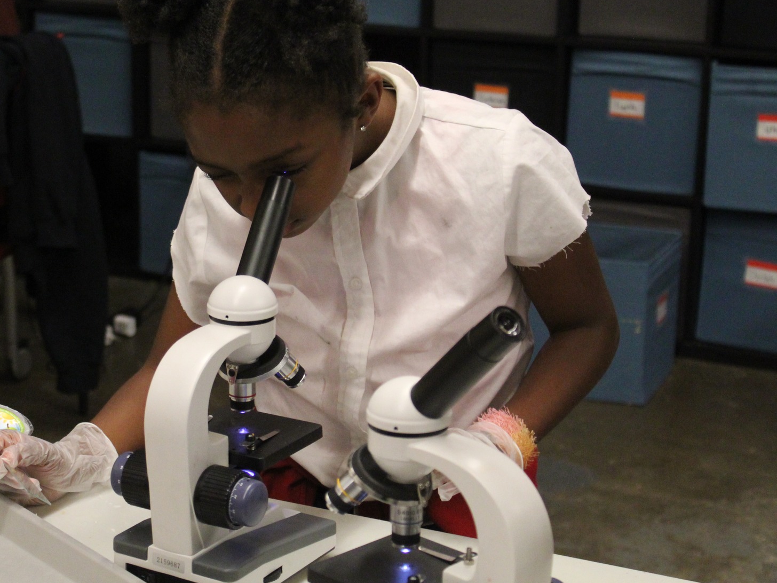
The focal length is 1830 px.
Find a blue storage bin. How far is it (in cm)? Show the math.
Location: (635, 307)
Edge pixels: (631, 403), (640, 228)
Span in pixels = √((640 − 631)² + (403 − 228)²) = 175 px
Real span ≈ 29.3 cm
Depth = focal length × real span ÷ span in pixels = 1830 × 29.3 ÷ 175 = 306.4 cm
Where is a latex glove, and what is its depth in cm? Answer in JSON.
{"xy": [45, 463], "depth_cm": 165.2}
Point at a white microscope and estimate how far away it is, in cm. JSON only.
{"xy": [222, 451], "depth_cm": 152.0}
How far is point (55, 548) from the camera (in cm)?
160.5
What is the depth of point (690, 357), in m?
3.294
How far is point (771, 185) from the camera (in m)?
3.078
